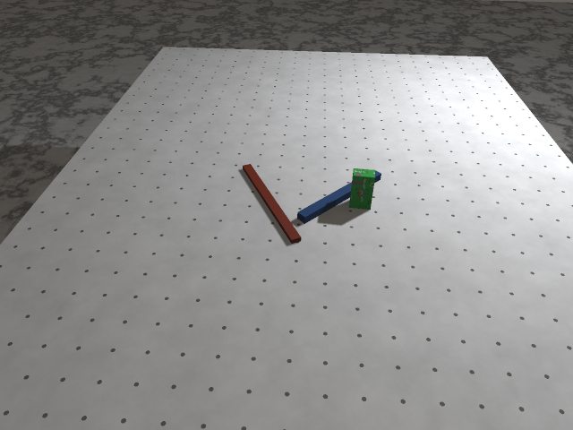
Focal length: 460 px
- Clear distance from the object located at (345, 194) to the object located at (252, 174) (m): 0.020 m
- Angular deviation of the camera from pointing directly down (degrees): 52 degrees
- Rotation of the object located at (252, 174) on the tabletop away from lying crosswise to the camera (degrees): 67 degrees
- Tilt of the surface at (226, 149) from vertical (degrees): 90 degrees
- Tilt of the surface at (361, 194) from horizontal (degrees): 90 degrees
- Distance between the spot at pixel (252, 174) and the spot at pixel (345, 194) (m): 0.201 m
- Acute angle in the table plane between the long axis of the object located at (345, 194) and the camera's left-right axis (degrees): 42 degrees
